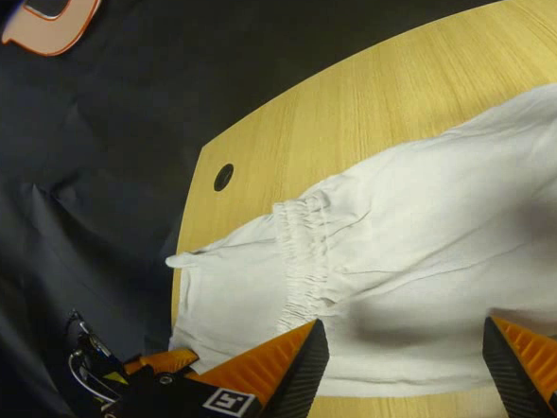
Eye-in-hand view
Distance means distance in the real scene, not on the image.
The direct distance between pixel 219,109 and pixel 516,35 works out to 51.1 centimeters.
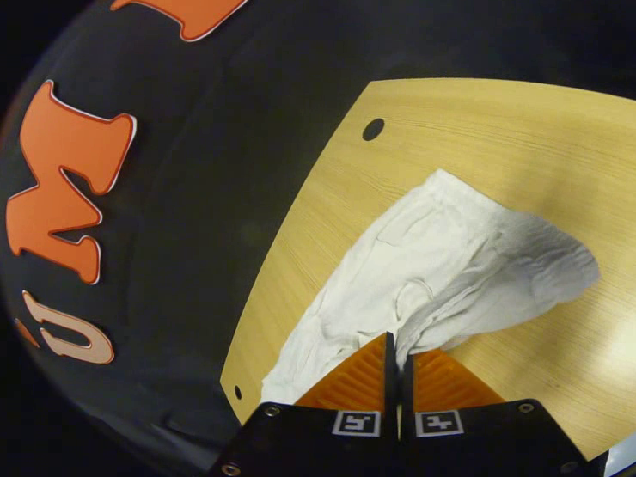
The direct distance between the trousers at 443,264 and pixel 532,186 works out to 14.1 centimeters.
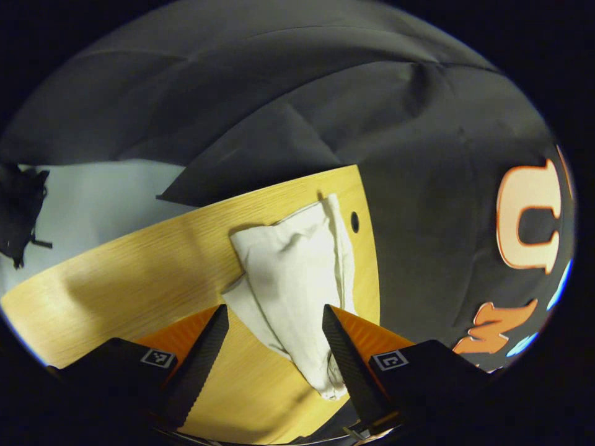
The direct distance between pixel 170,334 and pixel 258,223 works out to 15.7 centimeters.
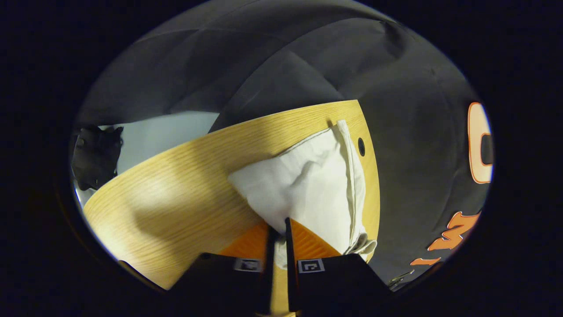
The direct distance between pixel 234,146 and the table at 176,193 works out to 6.8 centimeters.
